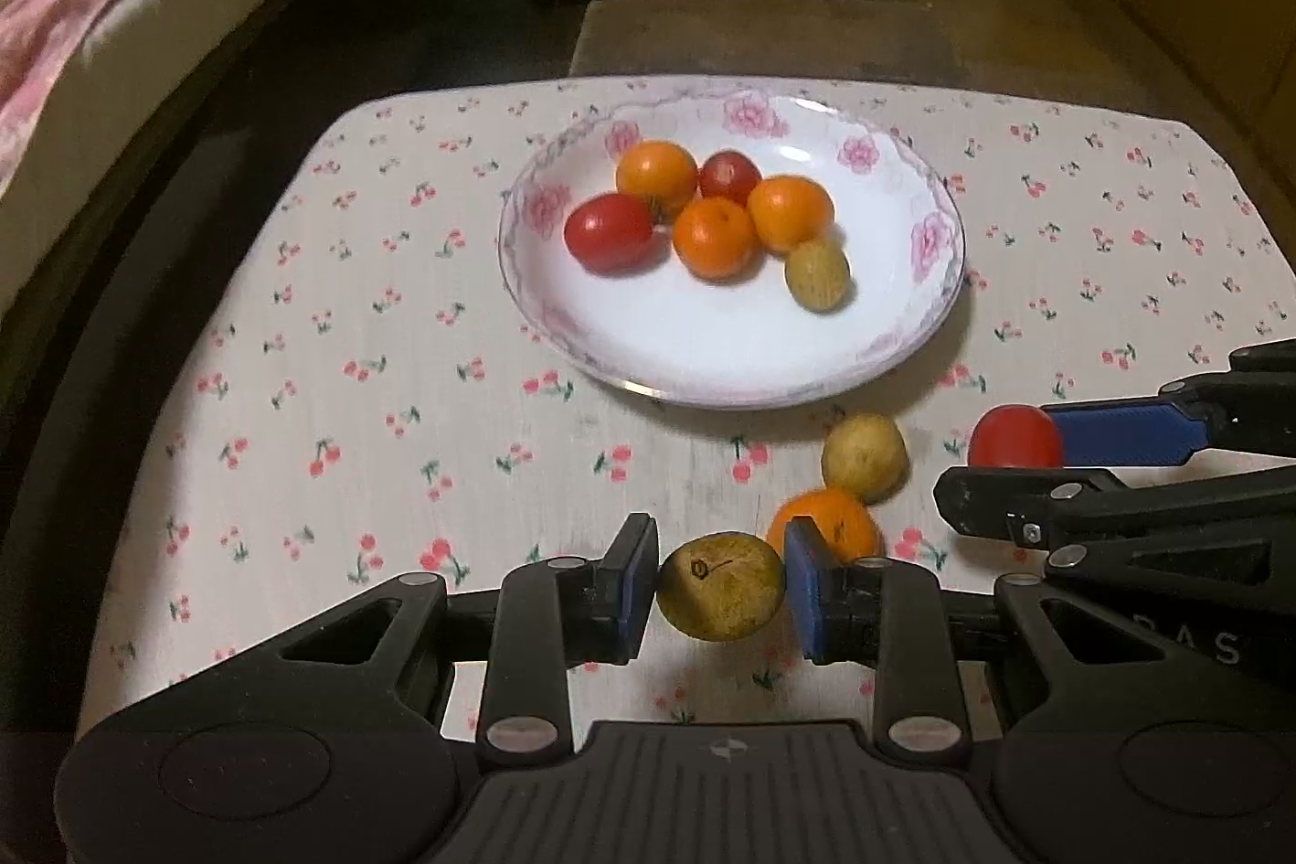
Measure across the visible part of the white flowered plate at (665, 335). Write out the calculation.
Real size ≈ 18.0 cm
Edge pixels: (500, 255), (963, 244)
Apparent size = √((963 - 500)² + (255 - 244)²) = 463 px
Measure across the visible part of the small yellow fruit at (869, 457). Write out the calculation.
Real size ≈ 2.9 cm
Edge pixels: (827, 437), (906, 474)
Apparent size = √((906 - 827)² + (474 - 437)²) = 87 px
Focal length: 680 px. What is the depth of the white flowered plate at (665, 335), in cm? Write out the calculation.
Depth = focal length × real size / apparent size = 680 × 18.0 / 463 = 26.4 cm
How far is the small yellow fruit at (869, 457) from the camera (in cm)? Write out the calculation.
Depth = focal length × real size / apparent size = 680 × 2.9 / 87 = 22.7 cm
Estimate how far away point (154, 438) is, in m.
0.23
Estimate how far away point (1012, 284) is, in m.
0.29
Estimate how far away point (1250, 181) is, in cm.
69.0
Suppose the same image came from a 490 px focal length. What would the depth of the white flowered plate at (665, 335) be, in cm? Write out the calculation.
Depth = focal length × real size / apparent size = 490 × 18.0 / 463 = 19.0 cm
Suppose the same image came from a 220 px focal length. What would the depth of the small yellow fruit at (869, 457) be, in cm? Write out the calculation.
Depth = focal length × real size / apparent size = 220 × 2.9 / 87 = 7.3 cm
